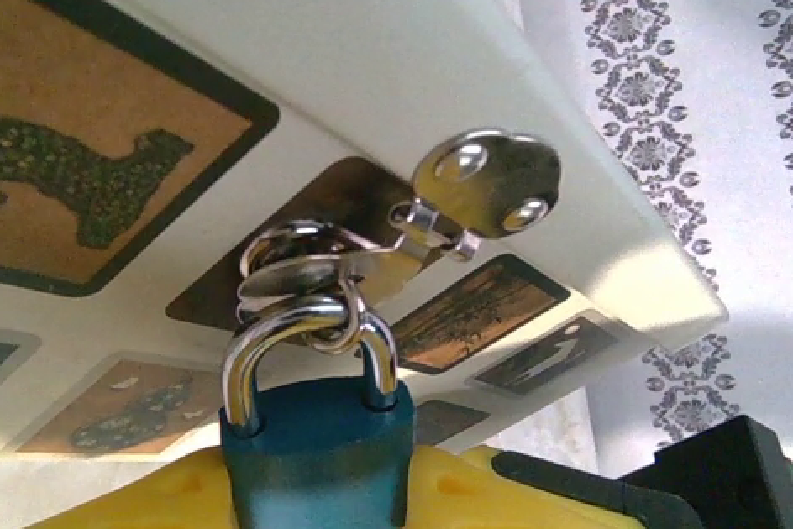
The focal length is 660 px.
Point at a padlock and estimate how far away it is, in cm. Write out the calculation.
Location: (316, 452)
Endpoints: (222, 432), (413, 418)
Size in pixels = √((413 - 222)² + (432 - 418)²) = 192 px
True size ≈ 2.4 cm
Distance from the camera = focal length · true size / size in pixels = 660 · 2.4 / 192 = 8.2 cm
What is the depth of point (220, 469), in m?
0.085
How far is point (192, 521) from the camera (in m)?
0.071
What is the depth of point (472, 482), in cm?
8.2
